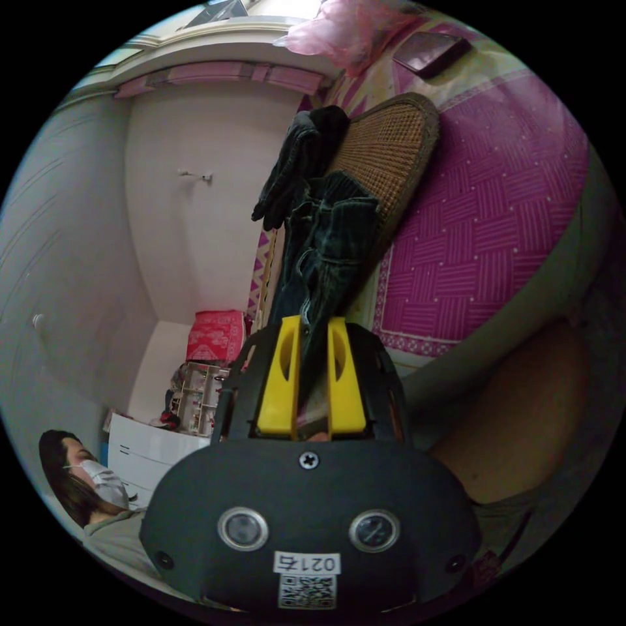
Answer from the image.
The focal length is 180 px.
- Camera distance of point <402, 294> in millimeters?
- 133 millimeters.
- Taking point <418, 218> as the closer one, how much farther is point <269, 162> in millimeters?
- 1290 millimeters.
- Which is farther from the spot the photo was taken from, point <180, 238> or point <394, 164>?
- Point <180, 238>.
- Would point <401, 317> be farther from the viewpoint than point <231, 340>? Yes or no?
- No.
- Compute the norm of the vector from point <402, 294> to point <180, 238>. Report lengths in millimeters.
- 2713 millimeters.
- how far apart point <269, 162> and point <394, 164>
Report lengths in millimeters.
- 1960 millimeters.
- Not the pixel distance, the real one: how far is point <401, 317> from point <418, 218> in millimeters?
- 78 millimeters.
